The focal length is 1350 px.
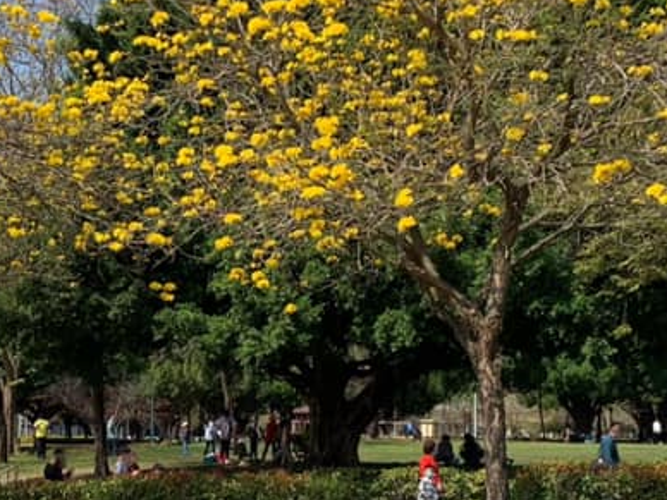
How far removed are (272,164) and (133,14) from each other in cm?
903

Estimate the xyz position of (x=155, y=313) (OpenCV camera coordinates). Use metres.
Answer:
(-3.19, 1.14, 24.05)

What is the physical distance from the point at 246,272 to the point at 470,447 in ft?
19.1

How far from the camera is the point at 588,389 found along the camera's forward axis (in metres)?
26.7

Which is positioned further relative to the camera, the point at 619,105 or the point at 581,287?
the point at 581,287

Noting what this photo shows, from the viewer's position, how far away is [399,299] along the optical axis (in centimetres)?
2371

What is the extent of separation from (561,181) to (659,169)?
1.15 m

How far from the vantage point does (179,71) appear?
16472 mm

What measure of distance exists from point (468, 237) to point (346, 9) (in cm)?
911

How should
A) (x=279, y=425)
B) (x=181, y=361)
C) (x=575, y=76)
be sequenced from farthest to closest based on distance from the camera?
(x=279, y=425), (x=181, y=361), (x=575, y=76)

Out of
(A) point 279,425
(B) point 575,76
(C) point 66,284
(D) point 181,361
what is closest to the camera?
(B) point 575,76

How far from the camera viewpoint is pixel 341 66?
1490 cm

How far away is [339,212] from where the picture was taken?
14872mm

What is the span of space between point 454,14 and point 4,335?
1204cm

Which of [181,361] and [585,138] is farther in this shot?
[181,361]

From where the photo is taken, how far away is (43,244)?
18.4 m

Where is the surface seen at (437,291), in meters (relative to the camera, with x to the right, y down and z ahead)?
(1.22, 0.49, 15.98)

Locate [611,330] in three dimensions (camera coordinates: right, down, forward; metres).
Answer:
(4.79, 1.41, 23.49)

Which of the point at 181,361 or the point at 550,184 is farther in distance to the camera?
the point at 181,361

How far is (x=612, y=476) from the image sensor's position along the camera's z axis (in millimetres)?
17583

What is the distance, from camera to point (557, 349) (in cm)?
2451

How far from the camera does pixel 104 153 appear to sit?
17.1 meters

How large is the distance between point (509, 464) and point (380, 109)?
5630mm
